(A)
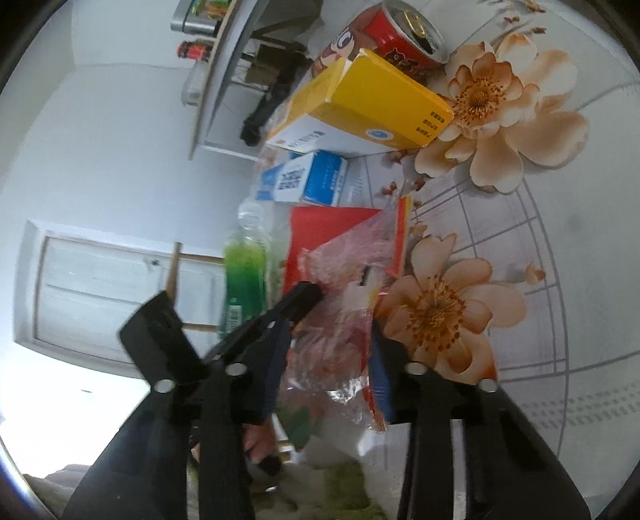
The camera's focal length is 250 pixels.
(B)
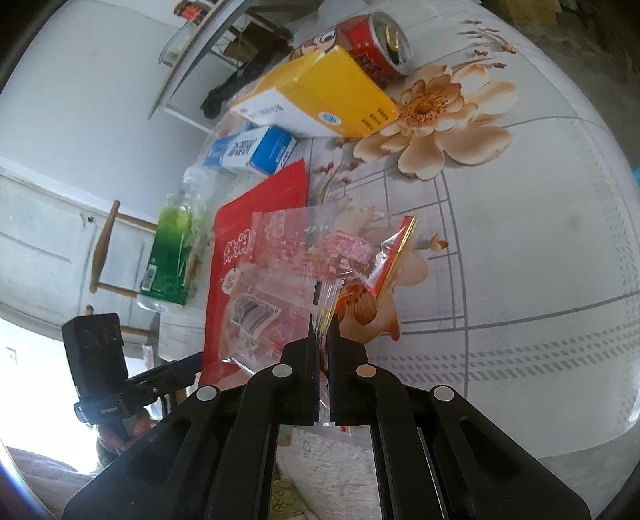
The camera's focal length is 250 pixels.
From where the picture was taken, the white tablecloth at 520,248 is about 3.2 in away.
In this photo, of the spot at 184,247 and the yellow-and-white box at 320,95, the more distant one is the spot at 184,247.
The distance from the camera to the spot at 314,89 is 4.6 in.
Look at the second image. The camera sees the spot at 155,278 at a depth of 10.0 in.
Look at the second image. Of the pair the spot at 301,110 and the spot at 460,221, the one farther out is the spot at 301,110.
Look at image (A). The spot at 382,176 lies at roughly 6.4 in from the camera.
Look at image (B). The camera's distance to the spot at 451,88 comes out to 4.6 in.
